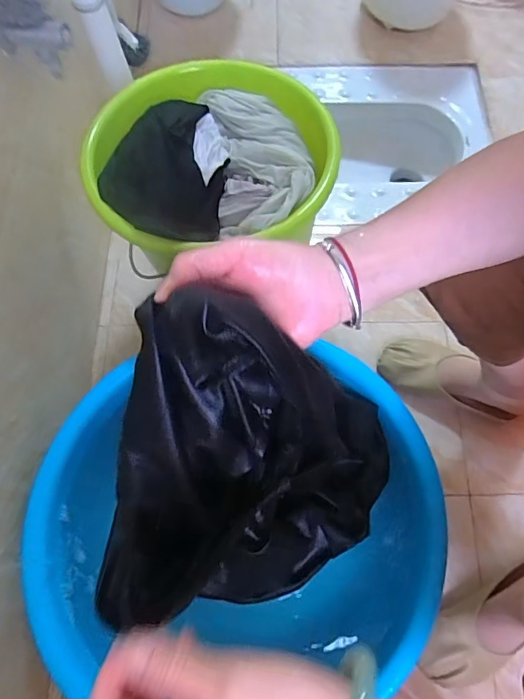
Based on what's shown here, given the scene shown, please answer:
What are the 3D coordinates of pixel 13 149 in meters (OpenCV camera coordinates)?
(-0.307, -0.251, 0.628)

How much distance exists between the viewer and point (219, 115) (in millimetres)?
651

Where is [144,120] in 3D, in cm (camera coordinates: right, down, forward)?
(-14.0, -28.5, 60.7)

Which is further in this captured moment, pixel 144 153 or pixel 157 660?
pixel 144 153

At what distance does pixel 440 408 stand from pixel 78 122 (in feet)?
2.344

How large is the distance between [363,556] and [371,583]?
31 mm

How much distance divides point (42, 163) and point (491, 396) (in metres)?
0.730

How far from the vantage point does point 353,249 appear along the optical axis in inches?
12.39

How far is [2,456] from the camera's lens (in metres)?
0.592

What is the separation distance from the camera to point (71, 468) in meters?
0.629

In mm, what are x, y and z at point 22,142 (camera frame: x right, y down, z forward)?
(-301, -265, 638)

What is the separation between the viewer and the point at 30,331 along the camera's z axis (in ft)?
2.068

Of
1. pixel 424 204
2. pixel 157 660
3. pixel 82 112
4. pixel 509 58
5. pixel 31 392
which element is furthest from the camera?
pixel 509 58

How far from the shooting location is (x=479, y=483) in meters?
0.718

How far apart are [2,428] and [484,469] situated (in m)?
0.685

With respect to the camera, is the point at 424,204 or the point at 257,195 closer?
the point at 424,204

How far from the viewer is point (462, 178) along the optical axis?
0.339 m

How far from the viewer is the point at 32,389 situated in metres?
0.638

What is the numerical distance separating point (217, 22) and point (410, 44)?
1.463 feet

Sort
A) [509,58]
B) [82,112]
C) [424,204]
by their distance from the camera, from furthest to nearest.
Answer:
[509,58] → [82,112] → [424,204]

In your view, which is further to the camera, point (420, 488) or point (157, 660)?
point (420, 488)

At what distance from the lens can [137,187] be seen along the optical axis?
1.872 feet

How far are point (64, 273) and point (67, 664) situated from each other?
0.525 metres
